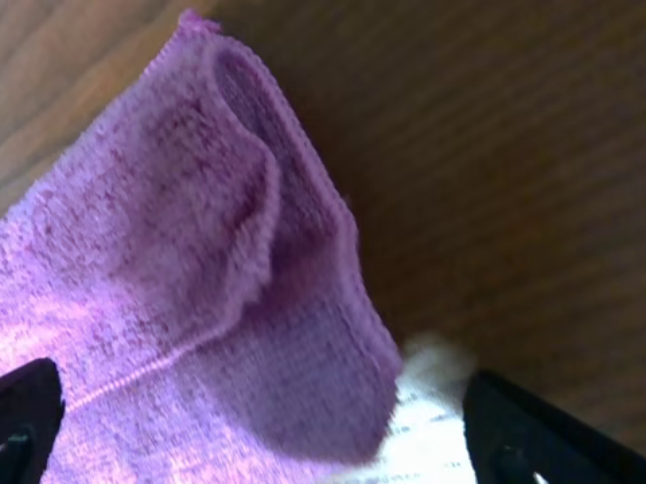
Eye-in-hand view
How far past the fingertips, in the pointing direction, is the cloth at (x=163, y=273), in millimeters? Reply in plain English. Depth-wise, along the approach, the cloth at (x=163, y=273) lies in front of the fingers by 23 mm.
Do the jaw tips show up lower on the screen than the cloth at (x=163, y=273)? Yes.
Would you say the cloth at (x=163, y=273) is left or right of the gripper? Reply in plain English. The cloth at (x=163, y=273) lies to the gripper's left.
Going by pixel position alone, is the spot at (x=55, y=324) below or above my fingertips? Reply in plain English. The spot at (x=55, y=324) appears above the fingertips in the image.
